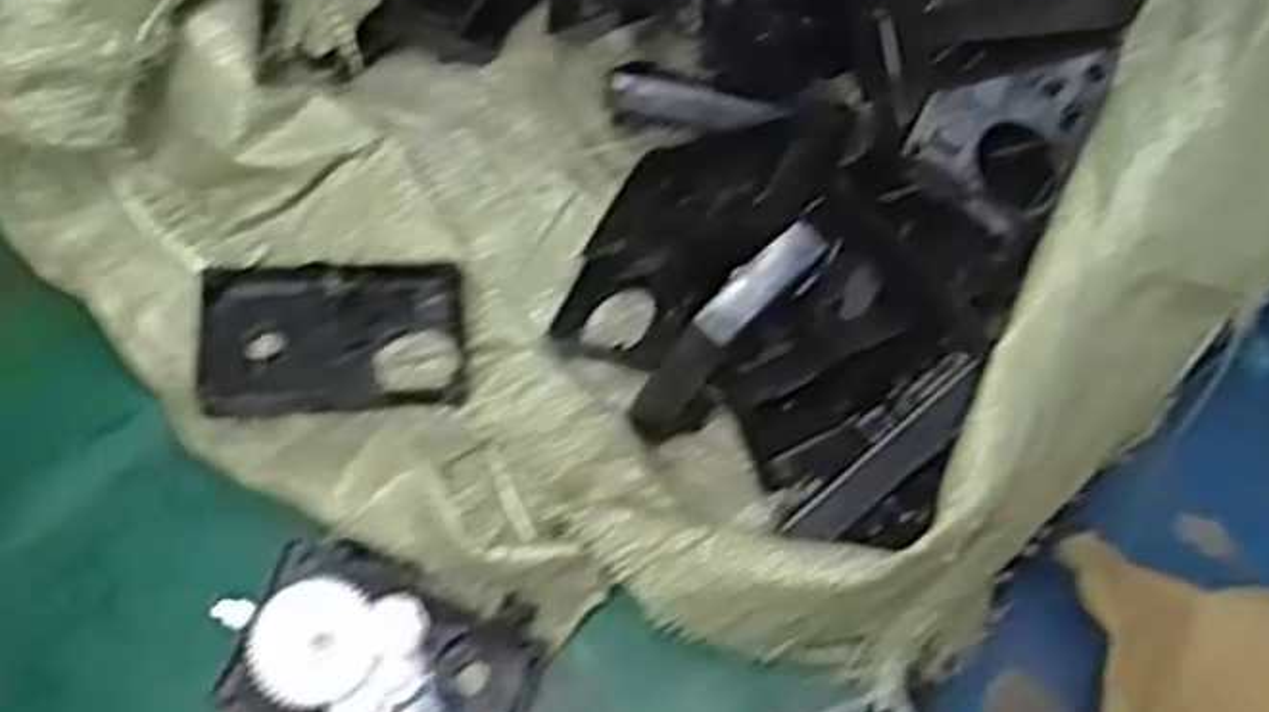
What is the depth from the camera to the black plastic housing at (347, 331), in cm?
50.5
